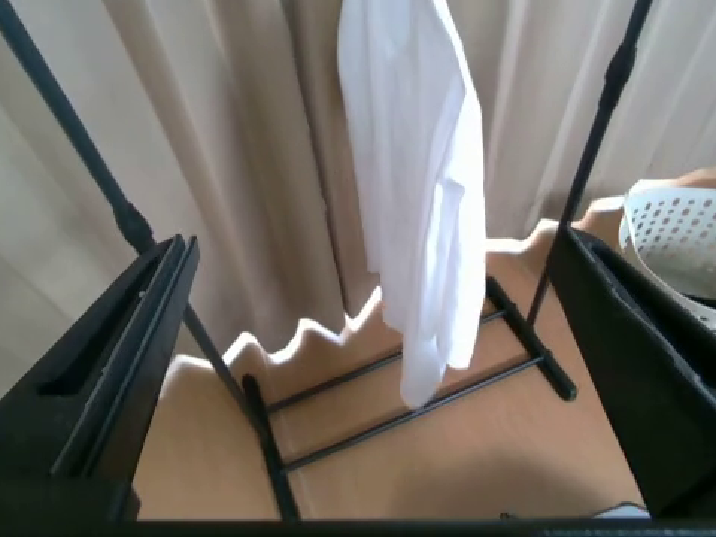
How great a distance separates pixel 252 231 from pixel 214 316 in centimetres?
29.7

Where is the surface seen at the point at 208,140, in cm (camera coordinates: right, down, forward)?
(-26.7, -22.7, 84.6)

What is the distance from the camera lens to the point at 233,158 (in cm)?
89.7

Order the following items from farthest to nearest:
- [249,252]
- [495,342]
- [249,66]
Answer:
[495,342], [249,252], [249,66]

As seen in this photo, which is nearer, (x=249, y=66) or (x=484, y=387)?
(x=249, y=66)

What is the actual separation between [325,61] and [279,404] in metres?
0.88

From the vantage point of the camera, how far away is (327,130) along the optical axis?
3.033 ft

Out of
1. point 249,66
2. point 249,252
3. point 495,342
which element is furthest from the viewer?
point 495,342

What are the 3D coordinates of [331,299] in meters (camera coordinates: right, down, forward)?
(-0.073, 0.082, 1.317)

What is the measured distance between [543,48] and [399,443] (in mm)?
940

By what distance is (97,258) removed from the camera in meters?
1.00

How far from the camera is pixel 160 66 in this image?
72.8 centimetres

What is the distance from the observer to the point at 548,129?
112.8cm

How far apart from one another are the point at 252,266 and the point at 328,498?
22.79 inches

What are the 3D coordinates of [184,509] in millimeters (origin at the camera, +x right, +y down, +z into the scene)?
(-420, 580, 1142)

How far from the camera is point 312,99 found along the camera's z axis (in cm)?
86.8

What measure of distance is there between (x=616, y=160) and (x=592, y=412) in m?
0.65

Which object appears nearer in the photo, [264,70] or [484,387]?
[264,70]

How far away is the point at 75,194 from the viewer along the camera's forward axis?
0.88 meters

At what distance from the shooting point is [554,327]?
1385 millimetres

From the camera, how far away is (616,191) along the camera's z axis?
4.549ft

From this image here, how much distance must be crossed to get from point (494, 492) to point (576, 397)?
333mm

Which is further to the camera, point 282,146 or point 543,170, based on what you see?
point 543,170
